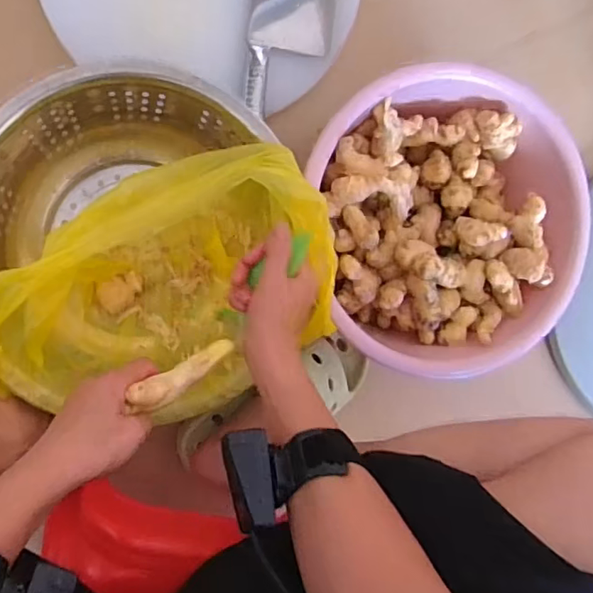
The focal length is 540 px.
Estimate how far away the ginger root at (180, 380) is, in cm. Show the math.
Endpoints: (126, 405), (233, 349)
Real size ≈ 10.0 cm
Apparent size = sqrt((233 - 126)^2 + (405 - 349)^2) = 121 px
Depth = focal length * real size / apparent size = 540 * 10.0 / 121 = 44.6 cm
